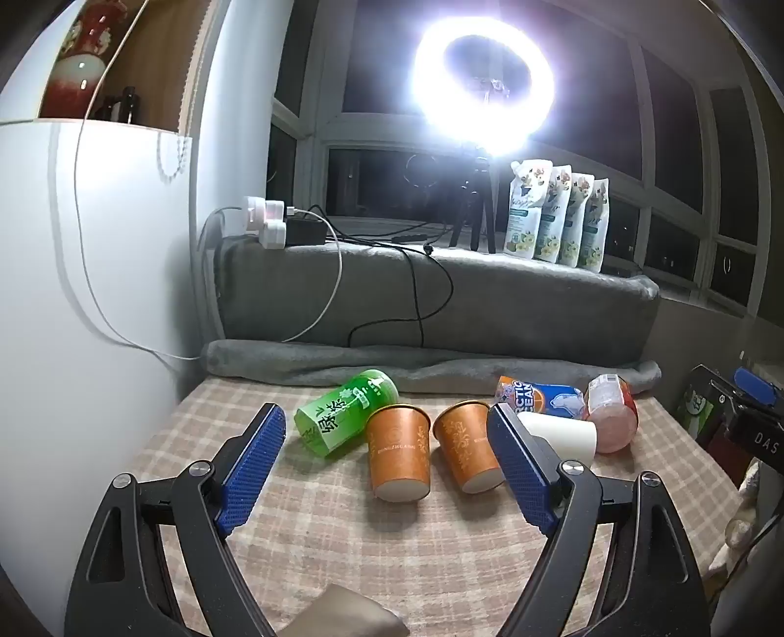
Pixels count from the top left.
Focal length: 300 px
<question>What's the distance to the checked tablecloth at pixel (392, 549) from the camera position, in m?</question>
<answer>approximately 0.205 meters</answer>
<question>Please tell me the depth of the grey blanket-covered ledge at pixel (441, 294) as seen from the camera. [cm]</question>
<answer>approximately 42.8 centimeters</answer>
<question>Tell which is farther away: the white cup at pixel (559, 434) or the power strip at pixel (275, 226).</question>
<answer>the power strip</answer>
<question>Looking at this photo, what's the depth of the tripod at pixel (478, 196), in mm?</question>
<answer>approximately 448 millimeters</answer>
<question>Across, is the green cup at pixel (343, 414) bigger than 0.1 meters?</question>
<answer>nope</answer>
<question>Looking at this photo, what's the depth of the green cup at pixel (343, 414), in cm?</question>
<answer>approximately 30.3 centimeters</answer>
